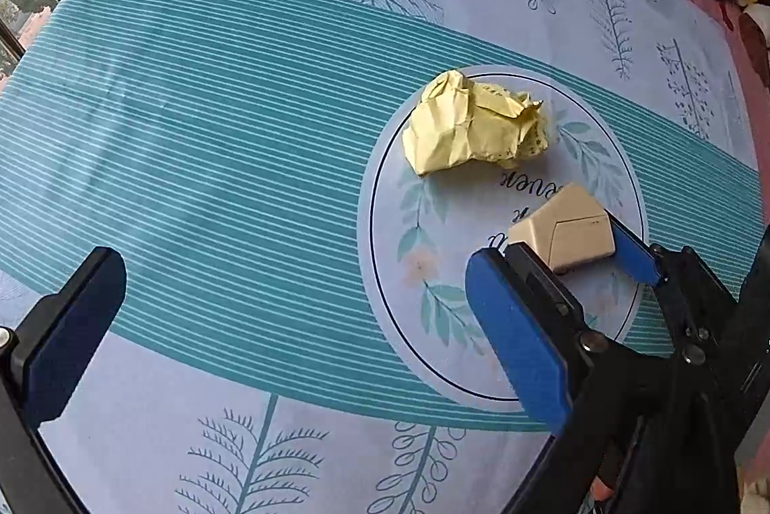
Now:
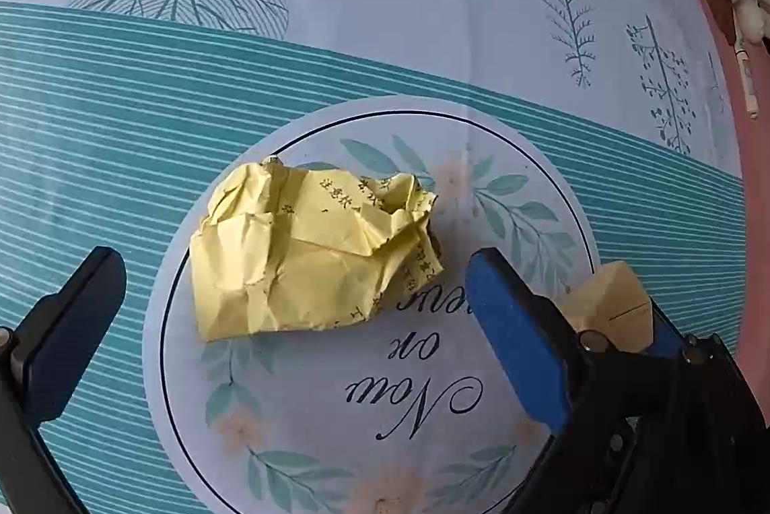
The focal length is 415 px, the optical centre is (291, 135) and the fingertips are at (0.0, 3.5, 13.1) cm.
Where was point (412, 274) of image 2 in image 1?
[532, 143]
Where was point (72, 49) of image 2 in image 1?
[302, 11]
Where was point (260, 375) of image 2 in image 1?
[436, 223]
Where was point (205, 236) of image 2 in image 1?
[428, 103]
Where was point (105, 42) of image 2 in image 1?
[327, 11]
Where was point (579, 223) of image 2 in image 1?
[625, 162]
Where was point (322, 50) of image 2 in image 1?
[464, 34]
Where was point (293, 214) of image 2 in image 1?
[474, 96]
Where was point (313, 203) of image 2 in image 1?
[483, 93]
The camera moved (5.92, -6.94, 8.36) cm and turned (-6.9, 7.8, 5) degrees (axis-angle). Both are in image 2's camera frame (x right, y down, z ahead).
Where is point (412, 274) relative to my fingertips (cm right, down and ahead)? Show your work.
Same point in image 1: (532, 143)
Lens distortion: noticeable, but triangulation still works here
With the camera's turn undone = (532, 143) rotated by (6.9, -7.8, -5) degrees = (461, 76)
Disparity in y = 76 - 274 = -198 px
Pixels from centre = 76 - 135 = -59 px
Depth = (focal length * move down - pixels from centre * move ahead) / disparity = (415 * (-6.94) - (-59) * 8.36) / (-198) = (-2880.1 - (-493.24)) / (-198) = -2386.86 / (-198) = 12.1 cm
Right of the camera ~ 3.8 cm
Down from the camera ~ 4.3 cm
From the fingertips = (right, down, depth) - fingertips = (3.8, 4.3, 12.1) - (0.0, 3.5, 13.1) = (3.8, 0.8, -1.0) cm
Between the fingers? maybe
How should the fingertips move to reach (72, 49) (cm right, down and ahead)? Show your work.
Same point in image 1: (302, 11)
Lens distortion: too large to triangulate
Depth ~ 15.6 cm
Right of the camera ~ -9.3 cm
Down from the camera ~ -3.7 cm
From the fingertips = (right, down, depth) - fingertips = (-9.3, -3.7, 15.6) - (0.0, 3.5, 13.1) = (-9.3, -7.2, 2.5) cm
Between the fingers? no
